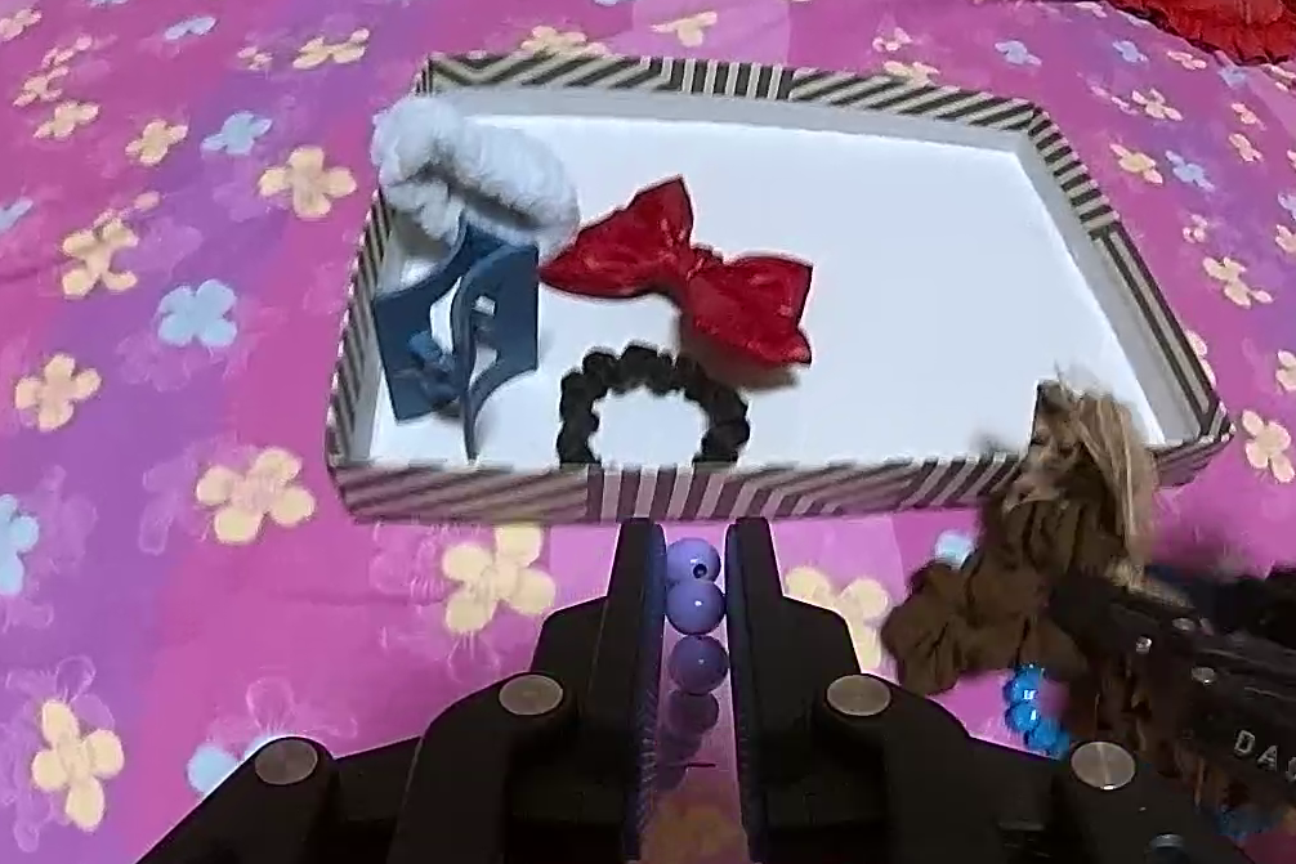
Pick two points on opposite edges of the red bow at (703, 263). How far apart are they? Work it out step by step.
True size: about 9.1 cm
Edge pixels: (591, 223), (805, 300)
Apparent size = sqrt((805 - 591)^2 + (300 - 223)^2) = 227 px
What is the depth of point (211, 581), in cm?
21.2
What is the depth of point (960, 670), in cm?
22.4
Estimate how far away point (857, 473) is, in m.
0.235
